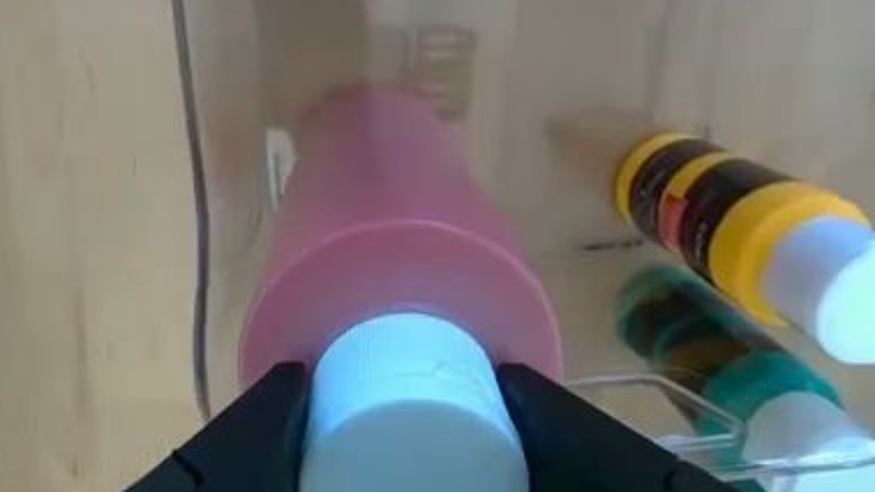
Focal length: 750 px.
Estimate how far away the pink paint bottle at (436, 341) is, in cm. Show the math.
Real size: about 4.5 cm
Edge pixels: (258, 294), (559, 374)
Size in the image = sqrt((559 - 258)^2 + (374 - 294)^2) = 311 px
Depth = focal length * real size / size in the image = 750 * 4.5 / 311 = 10.9 cm
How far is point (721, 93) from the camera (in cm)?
23.7
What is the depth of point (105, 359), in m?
0.26
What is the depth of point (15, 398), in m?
0.27
